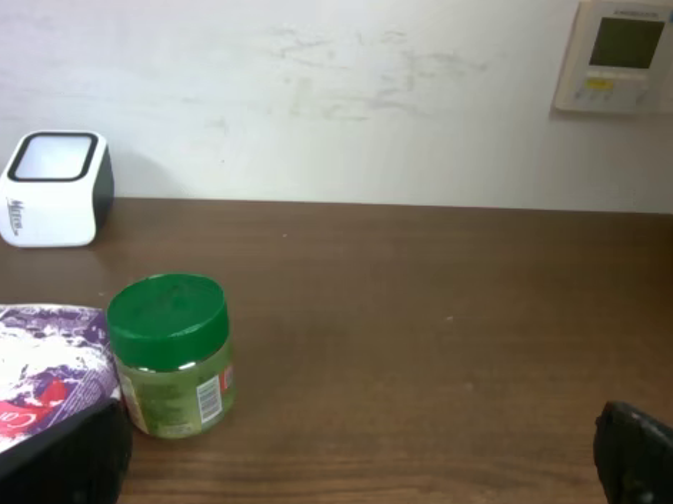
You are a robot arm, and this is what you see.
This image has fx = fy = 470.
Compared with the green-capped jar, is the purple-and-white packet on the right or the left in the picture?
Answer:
left
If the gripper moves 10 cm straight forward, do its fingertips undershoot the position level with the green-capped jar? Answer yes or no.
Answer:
Yes.
